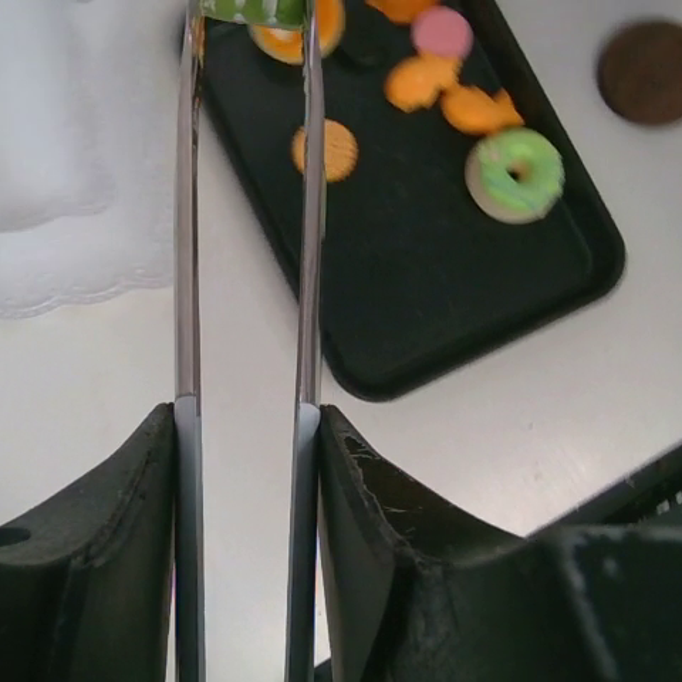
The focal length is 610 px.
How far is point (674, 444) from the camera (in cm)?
46.3
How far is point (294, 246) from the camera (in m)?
0.478
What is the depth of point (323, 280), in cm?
47.8
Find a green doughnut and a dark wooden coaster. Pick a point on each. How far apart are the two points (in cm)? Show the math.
Green doughnut: at (515, 164), depth ≈ 45.8 cm
Dark wooden coaster: at (657, 64), depth ≈ 47.9 cm
Offset in the image plane ≈ 15.0 cm
Depth offset = 47.9 - 45.8 = 2.1 cm
Total distance = √(offset in the image plane² + depth offset²) = √(15.0² + 2.1²) = 15.1 cm
